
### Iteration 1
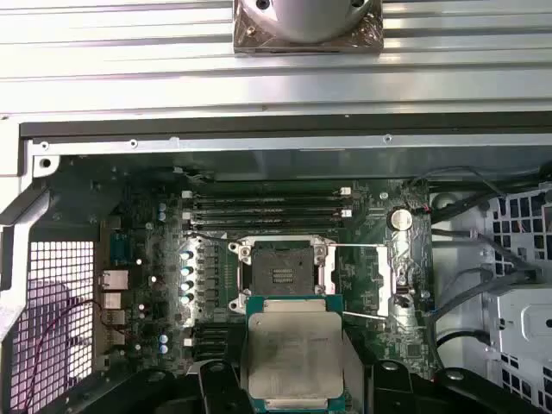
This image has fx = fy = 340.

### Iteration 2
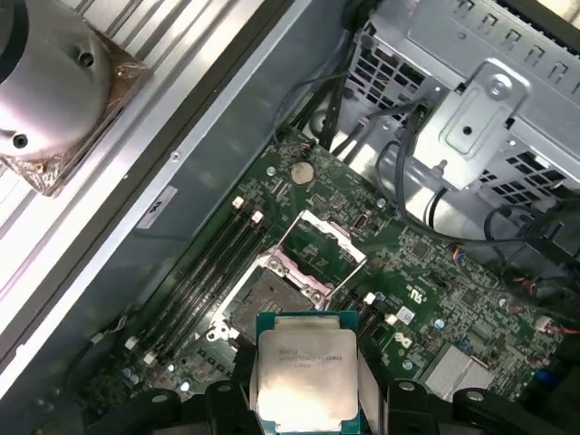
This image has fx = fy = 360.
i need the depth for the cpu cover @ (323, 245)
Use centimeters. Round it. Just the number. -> 31
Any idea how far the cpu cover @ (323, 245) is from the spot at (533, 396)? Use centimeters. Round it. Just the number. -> 22
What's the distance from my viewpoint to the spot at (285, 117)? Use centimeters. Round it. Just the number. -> 32

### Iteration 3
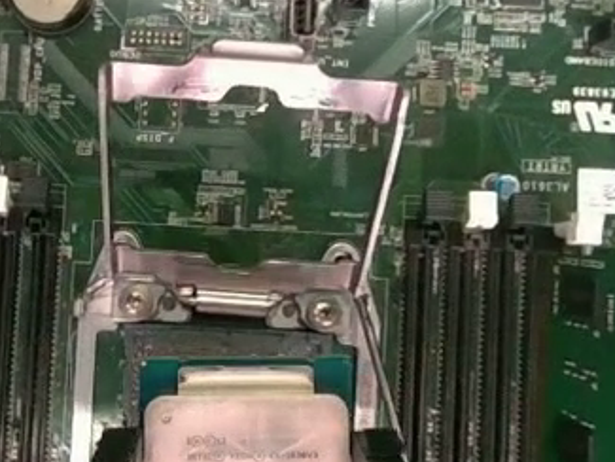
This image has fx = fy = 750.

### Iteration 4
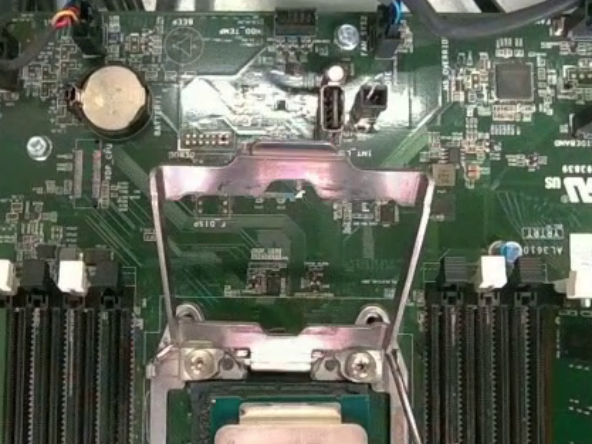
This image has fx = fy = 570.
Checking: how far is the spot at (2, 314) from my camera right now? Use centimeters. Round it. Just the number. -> 16
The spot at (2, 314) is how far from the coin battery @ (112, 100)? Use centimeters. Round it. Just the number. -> 7

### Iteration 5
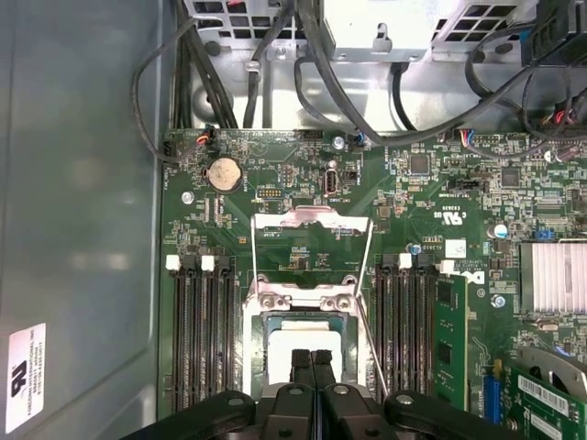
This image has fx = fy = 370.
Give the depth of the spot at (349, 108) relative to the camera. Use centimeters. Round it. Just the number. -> 19
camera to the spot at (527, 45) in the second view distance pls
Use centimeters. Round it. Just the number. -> 24
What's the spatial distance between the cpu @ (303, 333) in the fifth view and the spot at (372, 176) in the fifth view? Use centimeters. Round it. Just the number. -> 11
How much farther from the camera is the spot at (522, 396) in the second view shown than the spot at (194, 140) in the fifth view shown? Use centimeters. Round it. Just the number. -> 7
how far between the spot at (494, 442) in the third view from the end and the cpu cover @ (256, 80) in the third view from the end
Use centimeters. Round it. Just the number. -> 11
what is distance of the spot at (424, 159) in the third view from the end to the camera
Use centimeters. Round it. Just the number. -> 20
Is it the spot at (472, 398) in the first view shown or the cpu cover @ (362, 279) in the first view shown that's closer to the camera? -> spot at (472, 398) in the first view shown
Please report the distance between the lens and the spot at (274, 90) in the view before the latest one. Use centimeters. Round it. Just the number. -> 18
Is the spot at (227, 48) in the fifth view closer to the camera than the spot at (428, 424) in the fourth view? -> no
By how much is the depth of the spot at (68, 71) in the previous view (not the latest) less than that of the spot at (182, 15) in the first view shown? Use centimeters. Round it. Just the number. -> 20
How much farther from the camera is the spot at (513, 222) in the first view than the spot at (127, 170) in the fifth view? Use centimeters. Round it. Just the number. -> 11
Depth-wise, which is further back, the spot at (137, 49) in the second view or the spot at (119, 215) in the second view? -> spot at (137, 49) in the second view
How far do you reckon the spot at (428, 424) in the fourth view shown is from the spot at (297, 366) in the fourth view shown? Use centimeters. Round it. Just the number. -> 4
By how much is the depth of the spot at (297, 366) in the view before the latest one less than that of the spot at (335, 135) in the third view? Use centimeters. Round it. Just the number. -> 3
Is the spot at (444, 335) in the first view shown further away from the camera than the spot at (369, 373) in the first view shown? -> yes
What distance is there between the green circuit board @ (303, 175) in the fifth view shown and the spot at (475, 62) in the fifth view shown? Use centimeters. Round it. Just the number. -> 15
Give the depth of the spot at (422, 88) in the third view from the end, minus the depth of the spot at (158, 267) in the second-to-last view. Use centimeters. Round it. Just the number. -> 3
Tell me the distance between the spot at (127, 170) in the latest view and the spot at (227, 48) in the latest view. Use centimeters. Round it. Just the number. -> 12
